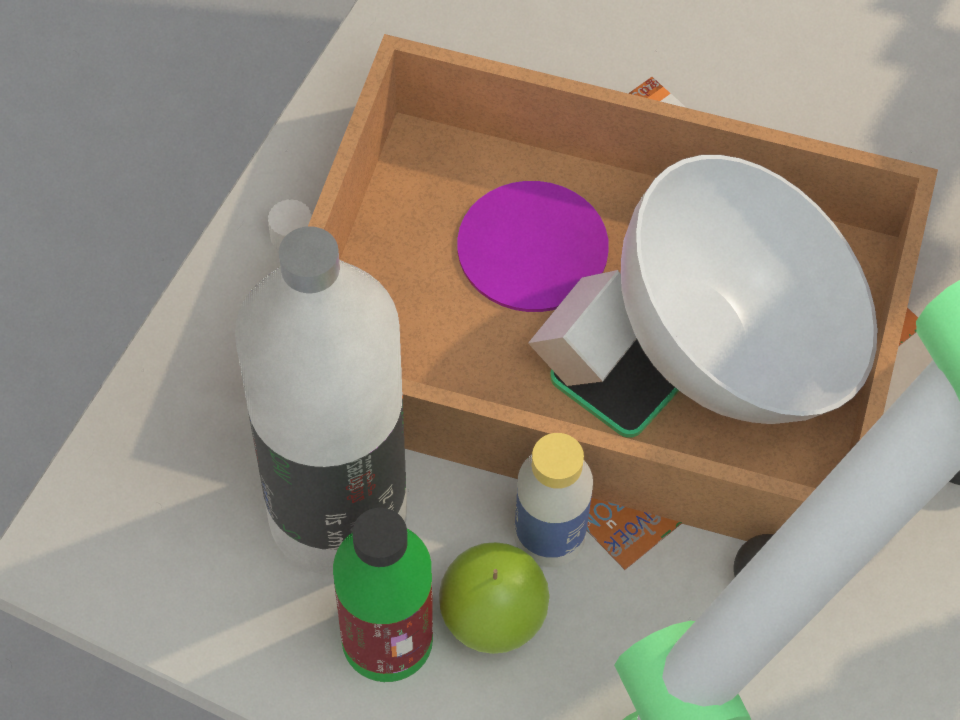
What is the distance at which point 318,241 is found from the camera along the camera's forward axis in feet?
3.405

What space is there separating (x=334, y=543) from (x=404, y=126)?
1.130 feet

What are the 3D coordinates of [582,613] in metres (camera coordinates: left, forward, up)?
(-0.063, 1.276, -0.157)

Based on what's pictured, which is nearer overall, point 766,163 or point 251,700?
point 251,700

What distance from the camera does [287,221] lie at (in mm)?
1385

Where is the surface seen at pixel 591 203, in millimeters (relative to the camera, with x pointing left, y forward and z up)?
(-77, 1419, 108)

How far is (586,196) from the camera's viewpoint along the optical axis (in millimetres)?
1422

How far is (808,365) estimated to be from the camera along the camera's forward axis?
1335 millimetres

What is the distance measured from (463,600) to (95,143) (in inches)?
50.36

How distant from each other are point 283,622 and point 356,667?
0.185 ft

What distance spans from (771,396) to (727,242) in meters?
0.111

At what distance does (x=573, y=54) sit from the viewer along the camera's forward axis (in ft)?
4.869

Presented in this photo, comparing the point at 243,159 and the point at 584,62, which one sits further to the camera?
the point at 243,159

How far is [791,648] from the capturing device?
1.267 metres

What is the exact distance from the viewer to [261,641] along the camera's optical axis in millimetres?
1264

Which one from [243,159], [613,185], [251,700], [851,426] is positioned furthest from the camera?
[243,159]

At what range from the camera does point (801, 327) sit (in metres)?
1.351
